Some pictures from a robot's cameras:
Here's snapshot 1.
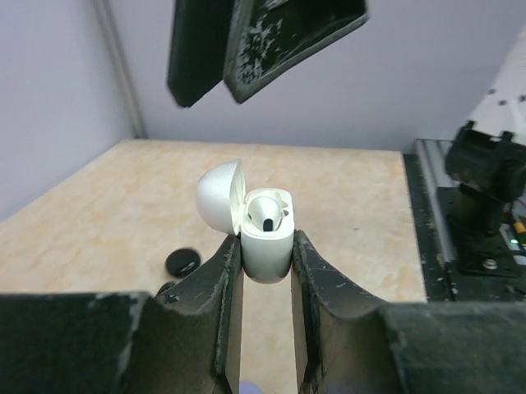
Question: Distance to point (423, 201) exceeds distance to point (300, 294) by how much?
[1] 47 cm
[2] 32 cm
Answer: 1

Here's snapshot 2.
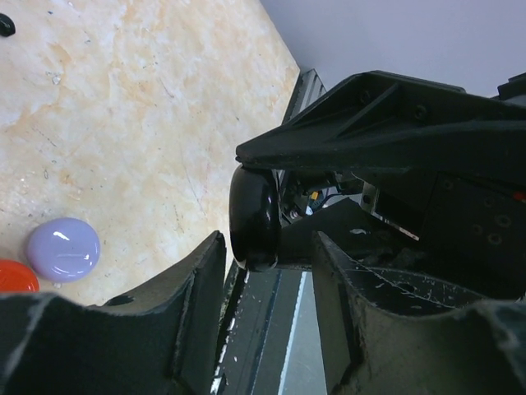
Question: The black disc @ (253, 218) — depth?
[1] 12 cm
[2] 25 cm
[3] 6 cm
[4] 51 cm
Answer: 1

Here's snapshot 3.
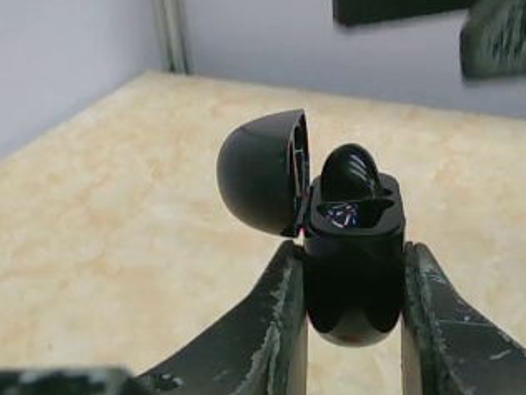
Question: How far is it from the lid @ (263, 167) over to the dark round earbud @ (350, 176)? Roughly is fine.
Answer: 2 cm

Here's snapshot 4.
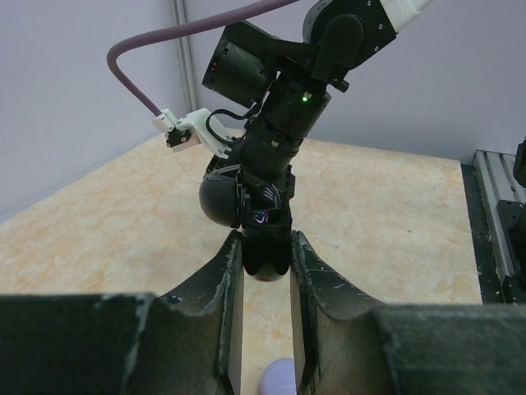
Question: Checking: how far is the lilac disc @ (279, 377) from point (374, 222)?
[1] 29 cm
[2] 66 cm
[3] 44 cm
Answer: 1

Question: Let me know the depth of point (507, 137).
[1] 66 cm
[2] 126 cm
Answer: 1

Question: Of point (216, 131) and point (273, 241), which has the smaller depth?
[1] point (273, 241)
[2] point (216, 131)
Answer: 1

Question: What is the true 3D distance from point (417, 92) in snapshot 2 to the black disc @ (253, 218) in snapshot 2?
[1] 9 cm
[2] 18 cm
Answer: 1

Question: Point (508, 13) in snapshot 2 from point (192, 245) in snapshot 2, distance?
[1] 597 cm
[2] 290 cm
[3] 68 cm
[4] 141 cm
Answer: 3

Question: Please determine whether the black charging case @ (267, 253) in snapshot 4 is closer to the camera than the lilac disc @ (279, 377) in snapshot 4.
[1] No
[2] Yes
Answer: 2

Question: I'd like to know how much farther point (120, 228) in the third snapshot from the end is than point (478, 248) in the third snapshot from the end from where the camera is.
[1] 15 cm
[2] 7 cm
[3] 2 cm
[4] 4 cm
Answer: 1

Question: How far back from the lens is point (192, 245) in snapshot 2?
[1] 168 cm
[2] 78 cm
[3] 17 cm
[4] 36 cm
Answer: 4

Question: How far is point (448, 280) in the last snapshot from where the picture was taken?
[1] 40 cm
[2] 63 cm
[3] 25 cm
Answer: 1

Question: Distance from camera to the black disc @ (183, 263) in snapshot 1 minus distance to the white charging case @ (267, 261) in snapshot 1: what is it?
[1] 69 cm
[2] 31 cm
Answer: 2

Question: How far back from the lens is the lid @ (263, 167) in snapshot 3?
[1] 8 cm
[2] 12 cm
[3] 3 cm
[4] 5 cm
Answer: 2

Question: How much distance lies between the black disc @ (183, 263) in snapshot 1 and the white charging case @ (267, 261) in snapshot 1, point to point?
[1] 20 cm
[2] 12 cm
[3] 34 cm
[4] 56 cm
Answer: 3

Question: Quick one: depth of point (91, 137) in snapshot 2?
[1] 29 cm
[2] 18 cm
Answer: 1

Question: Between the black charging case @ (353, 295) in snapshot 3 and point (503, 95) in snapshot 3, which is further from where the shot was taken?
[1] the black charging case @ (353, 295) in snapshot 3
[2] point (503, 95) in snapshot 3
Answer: 2

